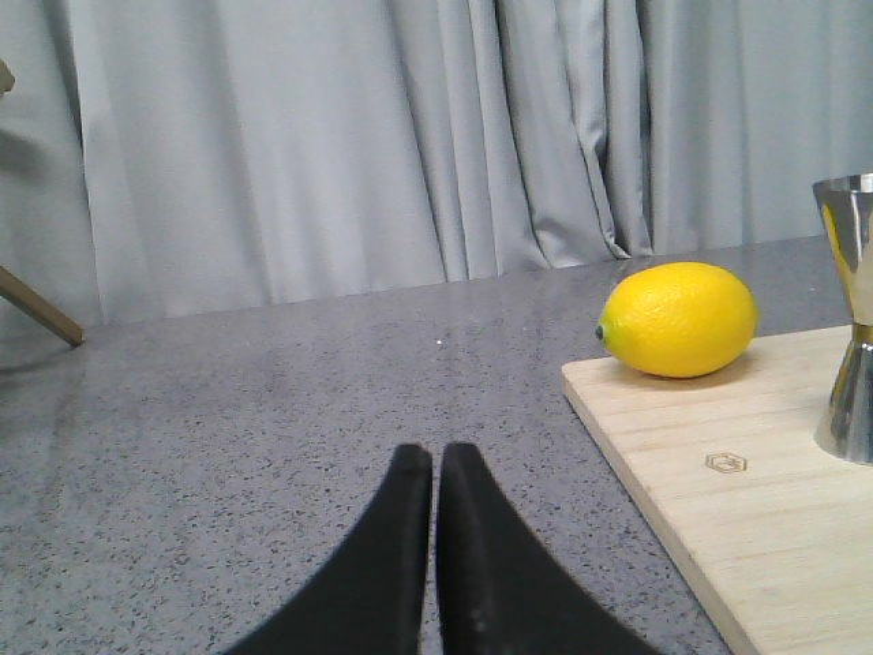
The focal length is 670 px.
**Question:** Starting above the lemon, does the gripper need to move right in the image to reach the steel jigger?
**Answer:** yes

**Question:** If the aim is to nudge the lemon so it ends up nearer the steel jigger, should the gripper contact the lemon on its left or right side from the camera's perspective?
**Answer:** left

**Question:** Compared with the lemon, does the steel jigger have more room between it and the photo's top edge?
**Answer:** no

